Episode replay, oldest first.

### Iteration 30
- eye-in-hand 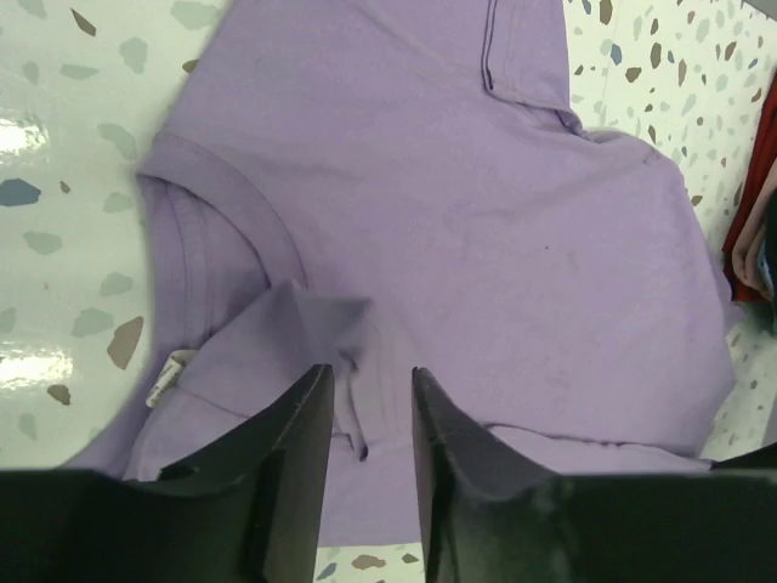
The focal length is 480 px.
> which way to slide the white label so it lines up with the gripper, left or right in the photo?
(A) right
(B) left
A
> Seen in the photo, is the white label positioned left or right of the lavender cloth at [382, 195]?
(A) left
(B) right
A
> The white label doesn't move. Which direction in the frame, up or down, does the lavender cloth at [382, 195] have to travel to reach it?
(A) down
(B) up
A

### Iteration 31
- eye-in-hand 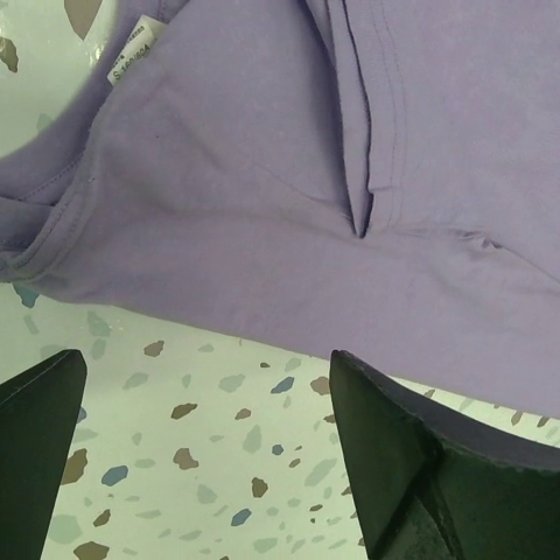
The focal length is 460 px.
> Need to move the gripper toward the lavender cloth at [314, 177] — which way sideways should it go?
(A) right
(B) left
A
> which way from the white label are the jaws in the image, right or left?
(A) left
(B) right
B
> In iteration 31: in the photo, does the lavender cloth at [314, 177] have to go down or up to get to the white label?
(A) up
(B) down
A
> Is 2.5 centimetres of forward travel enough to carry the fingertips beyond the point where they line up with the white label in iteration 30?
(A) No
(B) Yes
A
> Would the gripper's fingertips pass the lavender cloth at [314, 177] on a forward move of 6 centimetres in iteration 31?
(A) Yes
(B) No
B
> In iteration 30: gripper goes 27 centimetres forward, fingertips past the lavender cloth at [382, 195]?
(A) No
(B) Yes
B
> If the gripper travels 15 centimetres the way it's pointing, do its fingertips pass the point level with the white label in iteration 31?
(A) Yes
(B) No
A
